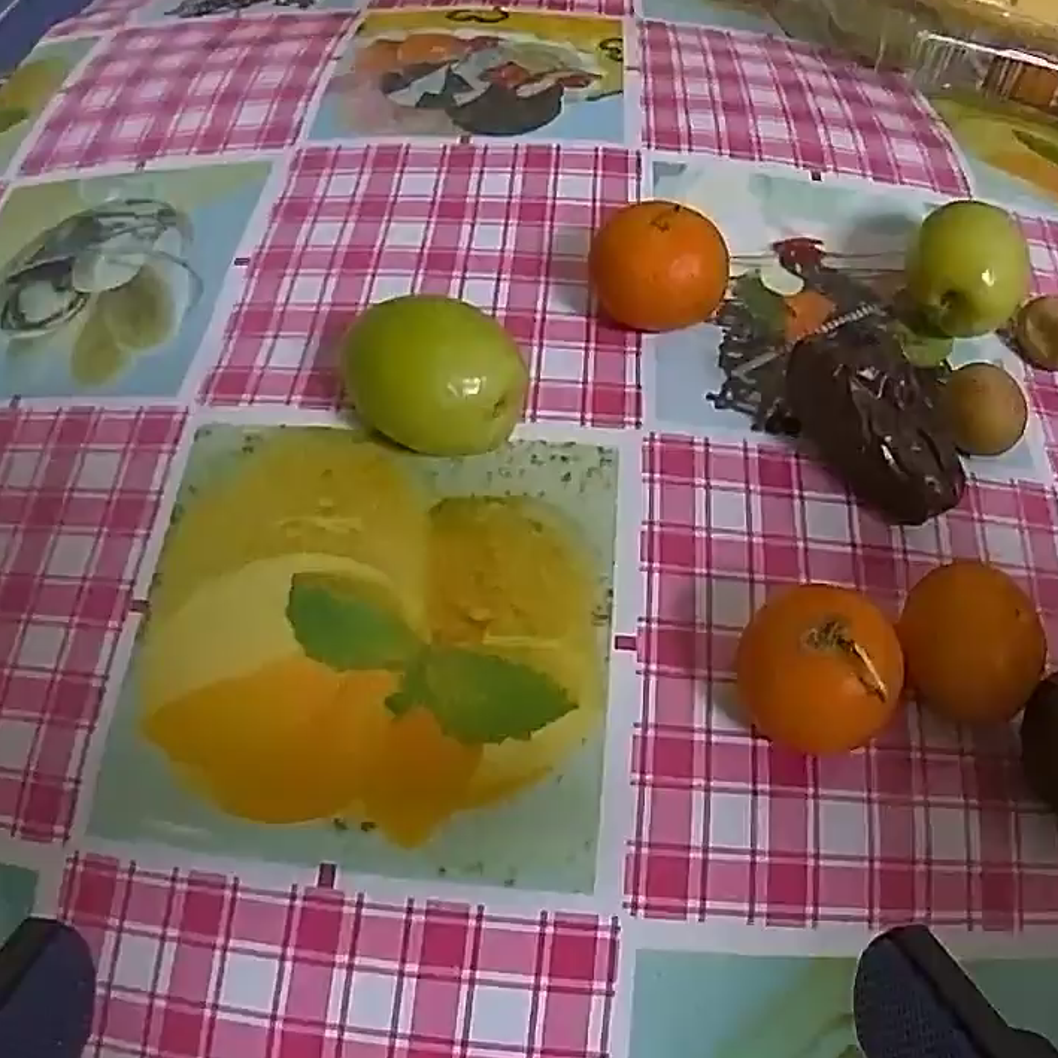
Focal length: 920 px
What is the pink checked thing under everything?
It is a tablecloth with pink checks and printed food pictures.

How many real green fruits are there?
Two green fruits.

Would a ruler show the green fruit located at (433, 372) as wider than 20 millimetres? True or false?
true

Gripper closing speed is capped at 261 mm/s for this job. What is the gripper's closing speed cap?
The closing speed is capped at 261 mm/s.

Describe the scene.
Several round orange and green fruits sit on a pink checked cloth printed with food pictures. A dark, shiny, wrinkled object and smaller brown round items are on the right. Two dark gripper tips show at the bottom edge.

